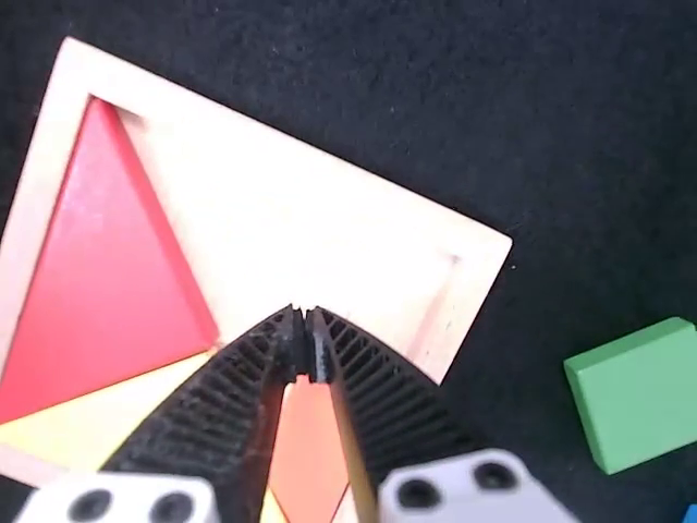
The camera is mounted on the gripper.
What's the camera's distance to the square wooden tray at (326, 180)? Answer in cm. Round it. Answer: 13 centimetres
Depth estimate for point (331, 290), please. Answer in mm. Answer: 139 millimetres
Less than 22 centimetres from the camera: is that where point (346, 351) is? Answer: yes
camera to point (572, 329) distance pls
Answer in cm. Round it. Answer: 14 centimetres
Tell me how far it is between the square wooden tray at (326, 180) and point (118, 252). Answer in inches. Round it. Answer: 2 inches
